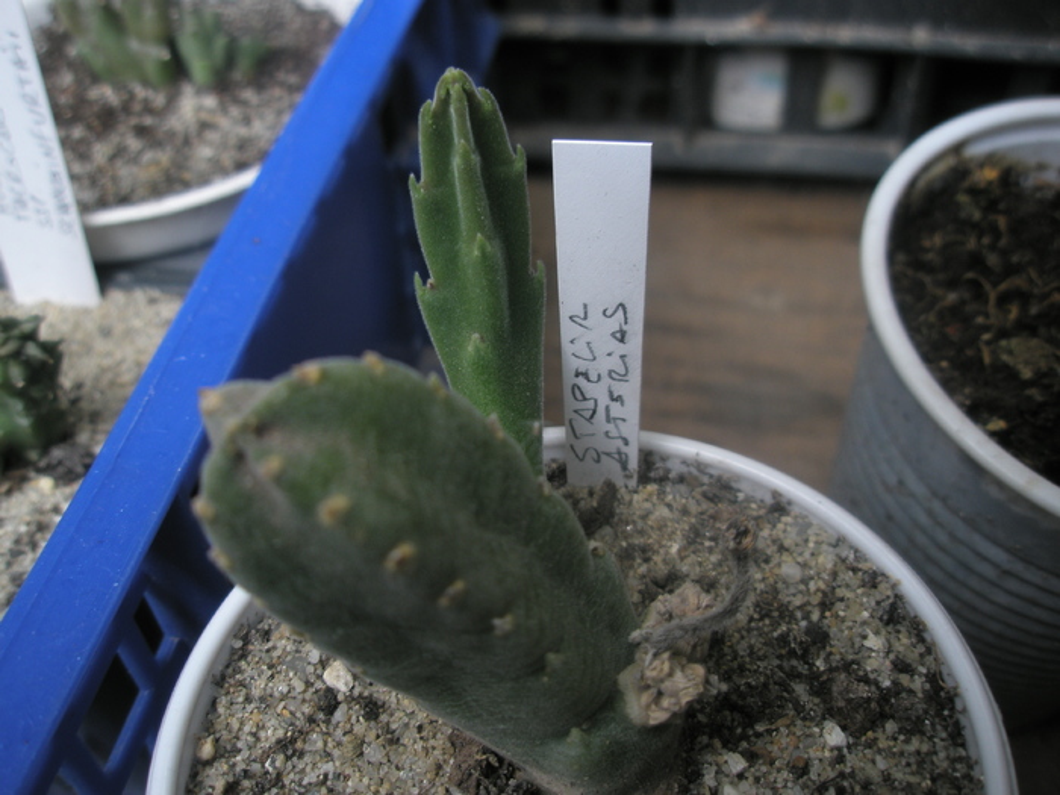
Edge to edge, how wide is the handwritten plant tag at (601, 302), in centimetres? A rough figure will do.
1 cm

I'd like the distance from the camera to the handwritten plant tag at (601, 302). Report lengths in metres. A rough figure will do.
0.20 m

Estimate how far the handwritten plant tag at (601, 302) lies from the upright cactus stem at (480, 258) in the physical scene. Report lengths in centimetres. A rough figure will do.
2 cm

